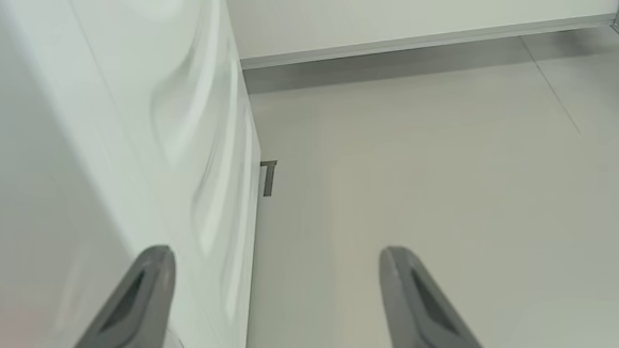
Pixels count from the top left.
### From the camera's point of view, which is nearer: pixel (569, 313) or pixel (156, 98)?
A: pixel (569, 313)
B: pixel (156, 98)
B

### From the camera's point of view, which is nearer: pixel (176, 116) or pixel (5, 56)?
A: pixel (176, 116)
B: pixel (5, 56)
B

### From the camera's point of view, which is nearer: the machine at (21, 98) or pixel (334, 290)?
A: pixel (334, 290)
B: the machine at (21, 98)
B

